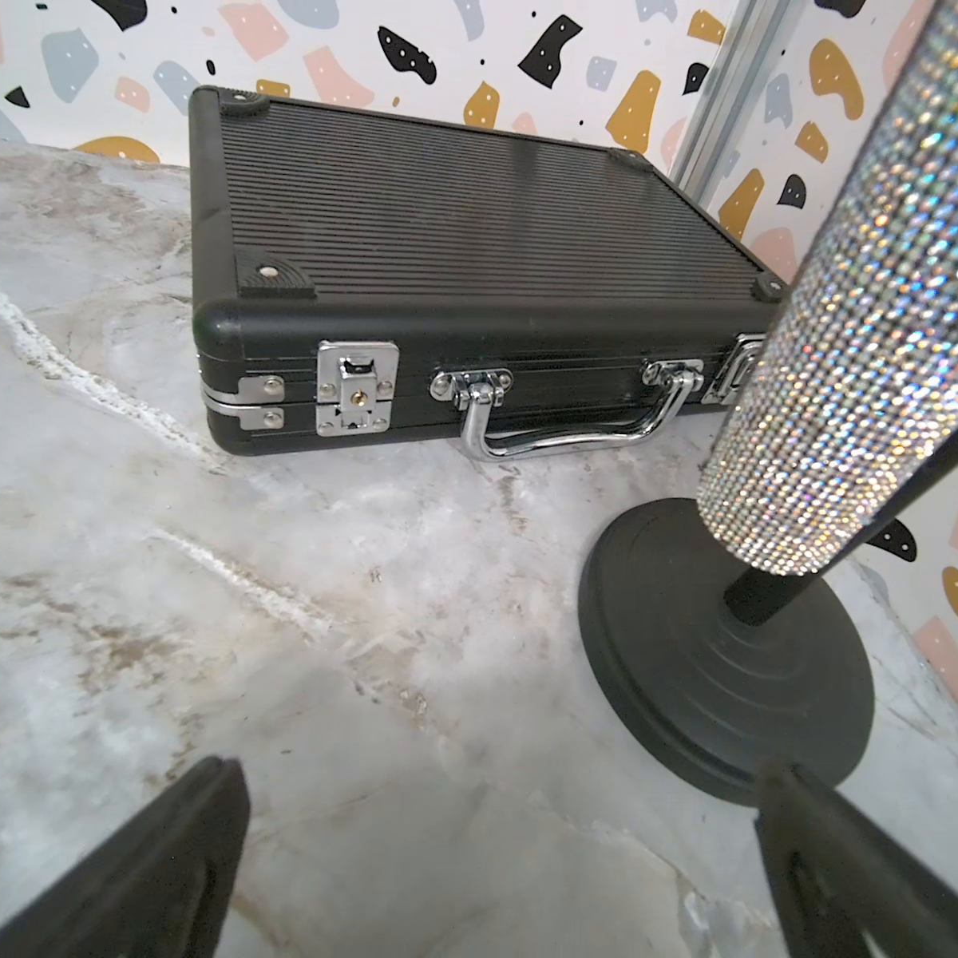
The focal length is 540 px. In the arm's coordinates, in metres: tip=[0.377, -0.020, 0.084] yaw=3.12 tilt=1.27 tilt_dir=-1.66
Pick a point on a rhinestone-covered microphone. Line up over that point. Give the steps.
Rhinestone-covered microphone: at (866, 332)
Spot straight below the gripper: (449, 877)
Offset right in the picture ~ 0.052 m
Offset up in the picture ~ 0.052 m
Picture right, in the arm's axes = (cos(yaw), sin(yaw)) = (cos(3.12), sin(3.12)) = (-1.000, 0.022)
Picture up, in the arm's axes = (-sin(yaw), cos(yaw)) = (-0.022, -1.000)
Move = offset right * picture right + offset up * picture up = 0.052 * (-1.000, 0.022) + 0.052 * (-0.022, -1.000) = (-0.053, -0.051) m
Target = tip + move = (0.377, -0.020) + (-0.053, -0.051) = (0.324, -0.071) m
Distance to move = sqrt((-0.053)**2 + (-0.051)**2) = 0.074 m
Lined up to begin with (within 0.02 m)? 0.074 >= 0.02, so no
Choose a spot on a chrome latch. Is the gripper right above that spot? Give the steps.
Chrome latch: at (355, 388)
Spot straight below the gripper: (449, 877)
Offset right in the picture ~ -0.051 m
Offset up in the picture ~ 0.127 m
Picture right, in the arm's axes = (cos(yaw), sin(yaw)) = (cos(3.12), sin(3.12)) = (-1.000, 0.022)
Picture up, in the arm's axes = (-sin(yaw), cos(yaw)) = (-0.022, -1.000)
Move = offset right * picture right + offset up * picture up = -0.051 * (-1.000, 0.022) + 0.127 * (-0.022, -1.000) = (0.048, -0.128) m
Target = tip + move = (0.377, -0.020) + (0.048, -0.128) = (0.425, -0.148) m
Distance to move = sqrt(0.048**2 + (-0.128)**2) = 0.137 m
Lined up (within 0.02 m)? 0.137 >= 0.02, so no
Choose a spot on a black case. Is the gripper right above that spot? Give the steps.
Black case: at (475, 240)
Spot straight below the gripper: (449, 877)
Offset right in the picture ~ -0.014 m, ignoring height (the point only appears right of the landing spot because of the viewpoint)
Offset up in the picture ~ 0.208 m
Picture right, in the arm's axes = (cos(yaw), sin(yaw)) = (cos(3.12), sin(3.12)) = (-1.000, 0.022)
Picture up, in the arm's axes = (-sin(yaw), cos(yaw)) = (-0.022, -1.000)
Move = offset right * picture right + offset up * picture up = -0.014 * (-1.000, 0.022) + 0.208 * (-0.022, -1.000) = (0.009, -0.208) m
Target = tip + move = (0.377, -0.020) + (0.009, -0.208) = (0.386, -0.228) m
Distance to move = sqrt(0.009**2 + (-0.208)**2) = 0.208 m
Lined up (within 0.02 m)? 0.208 >= 0.02, so no
